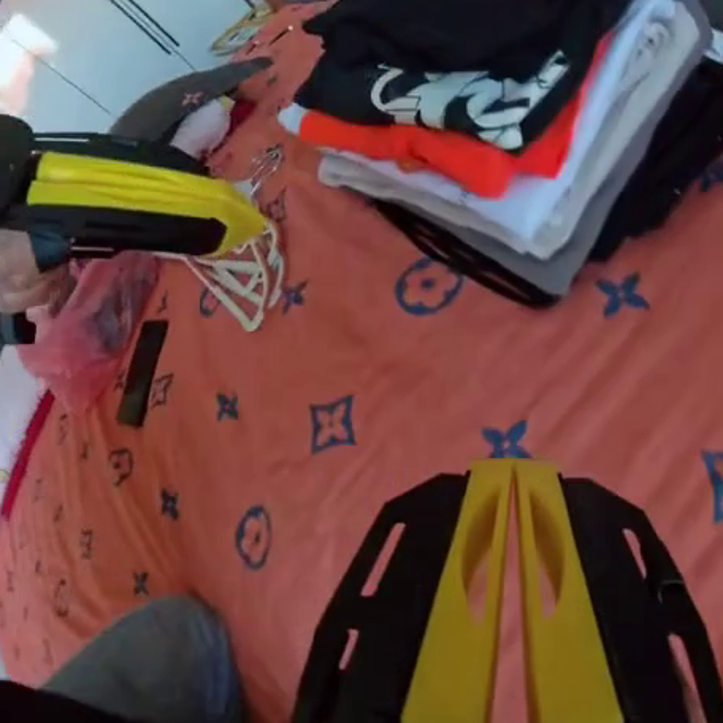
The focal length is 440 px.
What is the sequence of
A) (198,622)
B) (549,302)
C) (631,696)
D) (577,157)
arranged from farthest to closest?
(198,622) → (549,302) → (577,157) → (631,696)

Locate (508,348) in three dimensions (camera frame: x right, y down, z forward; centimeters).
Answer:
(13.4, -1.5, 39.9)

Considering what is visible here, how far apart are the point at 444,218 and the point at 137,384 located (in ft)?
2.102

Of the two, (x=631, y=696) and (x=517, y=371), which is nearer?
(x=631, y=696)

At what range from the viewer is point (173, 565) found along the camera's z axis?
58.3 centimetres

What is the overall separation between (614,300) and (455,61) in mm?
240

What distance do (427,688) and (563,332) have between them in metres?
0.370

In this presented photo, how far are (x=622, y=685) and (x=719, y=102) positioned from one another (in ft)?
1.577

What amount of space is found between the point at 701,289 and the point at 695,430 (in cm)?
13.1

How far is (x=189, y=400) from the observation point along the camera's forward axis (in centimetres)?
67.5

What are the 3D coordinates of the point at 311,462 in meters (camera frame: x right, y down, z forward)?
(-0.058, 0.108, 0.488)

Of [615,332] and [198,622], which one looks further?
[198,622]

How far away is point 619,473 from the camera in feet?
0.980

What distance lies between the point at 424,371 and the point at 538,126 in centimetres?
25.3

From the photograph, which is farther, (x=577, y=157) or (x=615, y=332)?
(x=615, y=332)

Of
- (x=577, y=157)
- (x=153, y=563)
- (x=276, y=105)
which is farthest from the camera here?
(x=276, y=105)

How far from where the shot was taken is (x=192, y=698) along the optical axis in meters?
0.393

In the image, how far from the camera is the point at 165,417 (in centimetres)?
70.4

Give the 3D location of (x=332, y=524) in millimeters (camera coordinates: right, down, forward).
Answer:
(-36, 164, 443)

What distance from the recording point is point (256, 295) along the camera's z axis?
652mm

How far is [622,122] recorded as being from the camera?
0.284 metres

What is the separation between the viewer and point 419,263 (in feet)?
1.641

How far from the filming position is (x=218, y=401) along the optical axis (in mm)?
628
